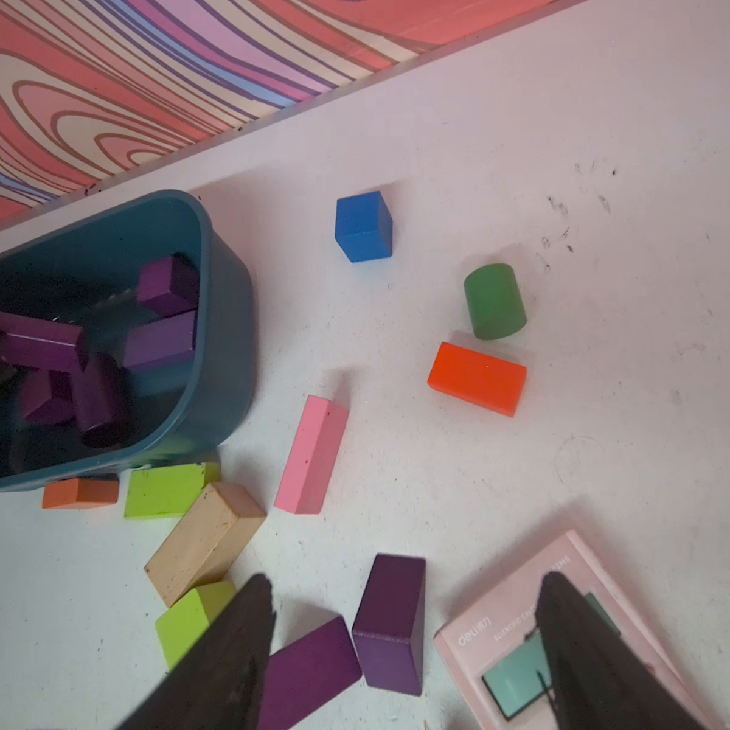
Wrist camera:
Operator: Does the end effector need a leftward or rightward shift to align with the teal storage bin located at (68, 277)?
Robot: left
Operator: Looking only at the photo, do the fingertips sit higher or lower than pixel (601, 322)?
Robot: lower
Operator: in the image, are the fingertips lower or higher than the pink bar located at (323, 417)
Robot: lower
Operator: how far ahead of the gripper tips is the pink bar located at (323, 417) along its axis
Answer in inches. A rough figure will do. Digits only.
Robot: 5
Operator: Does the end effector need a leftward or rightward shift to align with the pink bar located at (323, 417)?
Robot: left
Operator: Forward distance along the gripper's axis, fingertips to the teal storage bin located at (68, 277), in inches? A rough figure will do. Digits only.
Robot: 10
